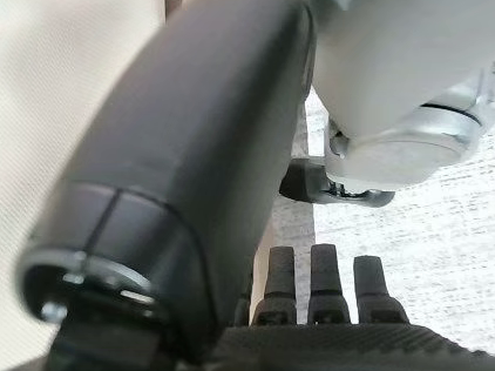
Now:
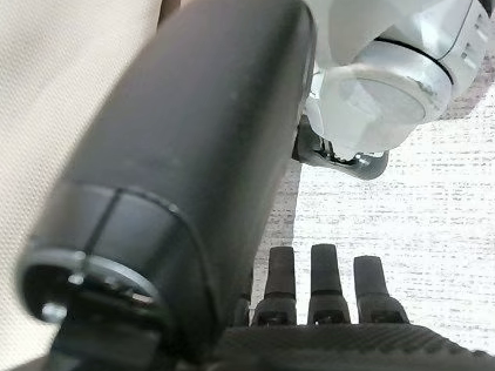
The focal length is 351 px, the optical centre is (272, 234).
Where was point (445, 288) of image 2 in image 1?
[483, 299]
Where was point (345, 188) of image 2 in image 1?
[360, 219]
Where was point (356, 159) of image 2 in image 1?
[368, 192]
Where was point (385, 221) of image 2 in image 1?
[407, 244]
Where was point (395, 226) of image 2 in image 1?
[419, 246]
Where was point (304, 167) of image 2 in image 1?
[315, 207]
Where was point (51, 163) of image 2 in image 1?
hidden
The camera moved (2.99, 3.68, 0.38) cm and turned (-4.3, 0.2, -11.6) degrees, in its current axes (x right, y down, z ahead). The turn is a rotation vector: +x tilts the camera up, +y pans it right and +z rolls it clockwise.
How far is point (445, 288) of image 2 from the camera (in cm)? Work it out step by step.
In image 1: (483, 299)
Lens distortion: small
Without the rotation = (483, 299) rotated by (4.3, -0.2, 11.6) degrees = (464, 312)
Parallax in y = 312 - 288 = 24 px
Pixels from centre = 312 - 234 = 78 px
Depth = (focal length * move down - pixels from centre * move ahead) / parallax = (351 * 3.68 - 78 * 0.38) / 24 = (1291.68 - 29.64) / 24 = 1262.04 / 24 = 52.6 cm
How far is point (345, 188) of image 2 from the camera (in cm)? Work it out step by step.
In image 1: (360, 219)
Lens distortion: small
Without the rotation = (360, 219) rotated by (4.3, -0.2, 11.6) degrees = (363, 211)
Parallax in y = 211 - 188 = 23 px
Pixels from centre = 211 - 234 = -23 px
Depth = (focal length * move down - pixels from centre * move ahead) / parallax = (351 * 3.68 - (-23) * 0.38) / 23 = (1291.68 - (-8.74)) / 23 = 1300.42 / 23 = 56.5 cm
